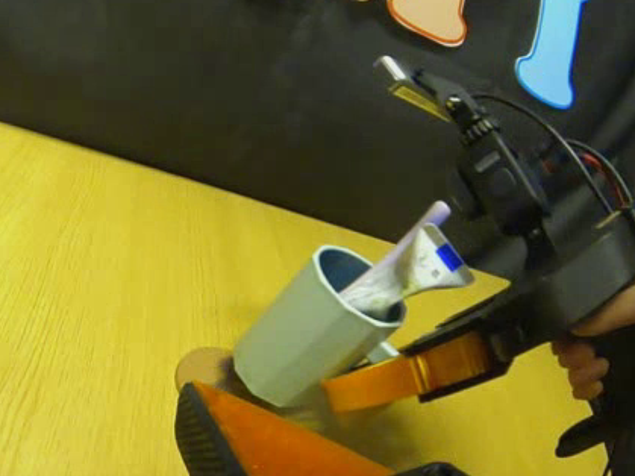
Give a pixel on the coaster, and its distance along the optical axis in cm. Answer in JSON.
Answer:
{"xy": [205, 370], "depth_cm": 35.7}

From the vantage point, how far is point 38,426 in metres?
0.234

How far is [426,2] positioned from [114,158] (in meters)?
0.502

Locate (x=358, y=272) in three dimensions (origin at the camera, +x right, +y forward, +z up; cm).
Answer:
(3.2, 36.8, -2.8)

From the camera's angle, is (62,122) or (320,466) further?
(62,122)

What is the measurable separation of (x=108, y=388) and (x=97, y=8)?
0.466m

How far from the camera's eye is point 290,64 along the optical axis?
0.584 metres

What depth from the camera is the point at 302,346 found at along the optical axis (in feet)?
1.042

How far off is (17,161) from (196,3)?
0.304m

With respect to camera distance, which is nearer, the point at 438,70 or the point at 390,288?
the point at 390,288

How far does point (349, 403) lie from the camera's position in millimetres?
324

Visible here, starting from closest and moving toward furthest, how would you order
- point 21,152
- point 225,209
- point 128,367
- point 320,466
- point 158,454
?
point 320,466 → point 158,454 → point 128,367 → point 21,152 → point 225,209

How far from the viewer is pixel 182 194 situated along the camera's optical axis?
1.979 ft

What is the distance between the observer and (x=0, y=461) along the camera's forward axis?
20.0 cm

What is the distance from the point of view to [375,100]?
652 mm

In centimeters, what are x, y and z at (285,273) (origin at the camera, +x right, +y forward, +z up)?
(-3.5, 55.8, -4.5)

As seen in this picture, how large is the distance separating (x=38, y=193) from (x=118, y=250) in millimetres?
118

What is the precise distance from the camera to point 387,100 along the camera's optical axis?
657 millimetres
